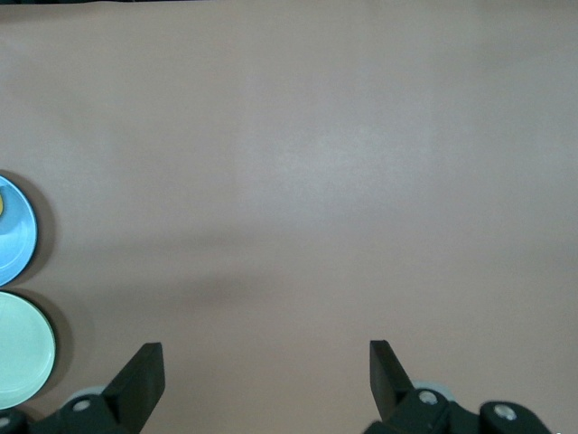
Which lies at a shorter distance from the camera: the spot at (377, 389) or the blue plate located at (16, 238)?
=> The spot at (377, 389).
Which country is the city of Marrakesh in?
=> Marrakesh is in Morocco.
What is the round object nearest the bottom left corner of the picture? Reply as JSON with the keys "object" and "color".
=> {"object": "plate or shallow dish", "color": "pale mint green"}
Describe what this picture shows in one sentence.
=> A mostly bare, beige-grey surface seen from above, with a blue round dish and a pale mint-green one partly in view on the left and two black gripper fingers at the bottom.
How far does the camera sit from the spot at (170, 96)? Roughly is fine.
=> 23 inches.
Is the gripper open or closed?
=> Open
